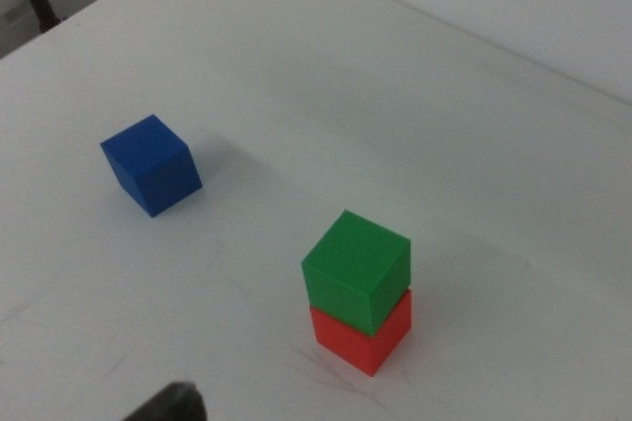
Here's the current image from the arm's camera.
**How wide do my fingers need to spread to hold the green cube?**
6.6 cm

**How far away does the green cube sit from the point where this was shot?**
43.2 cm

